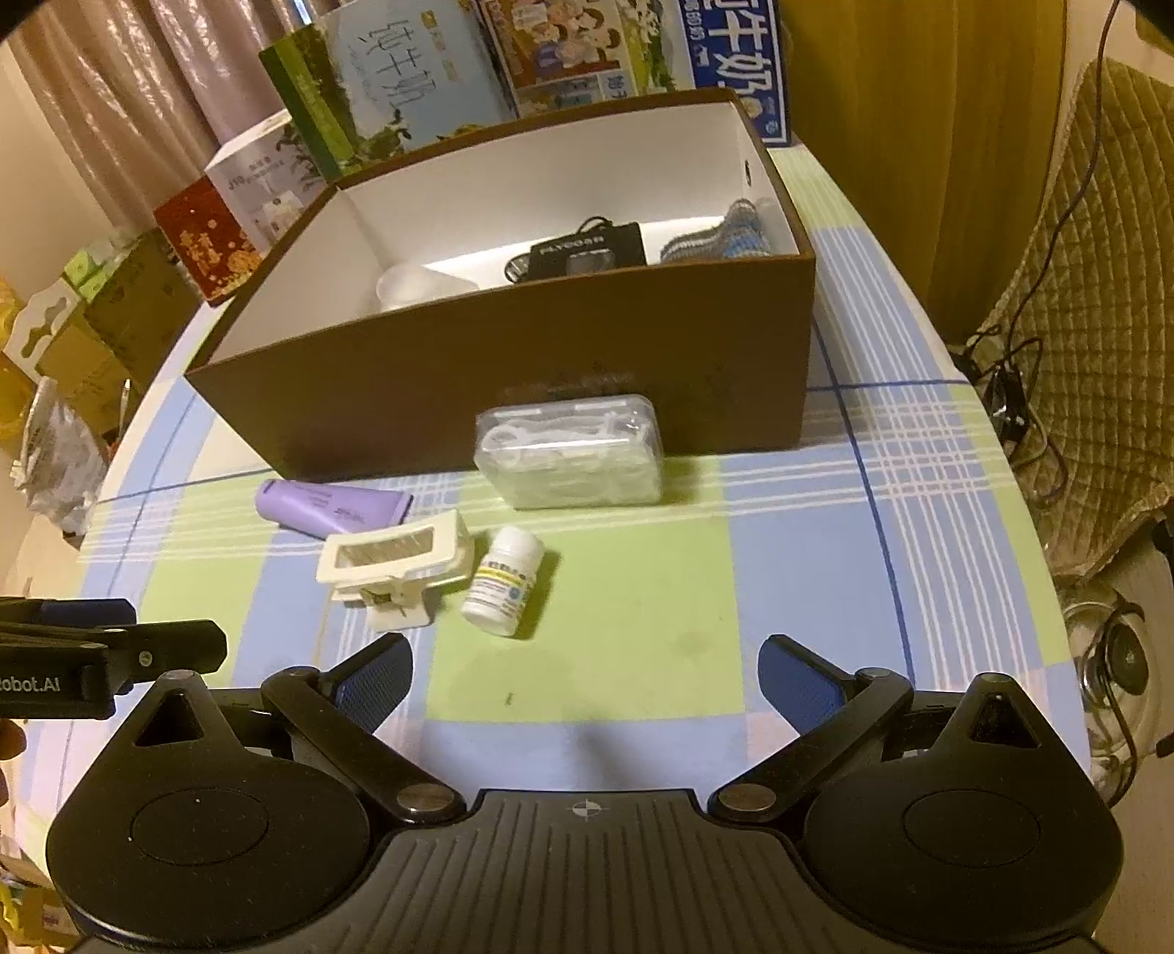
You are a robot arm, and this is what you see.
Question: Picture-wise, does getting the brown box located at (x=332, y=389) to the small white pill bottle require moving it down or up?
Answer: Down

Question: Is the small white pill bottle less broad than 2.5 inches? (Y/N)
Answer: Y

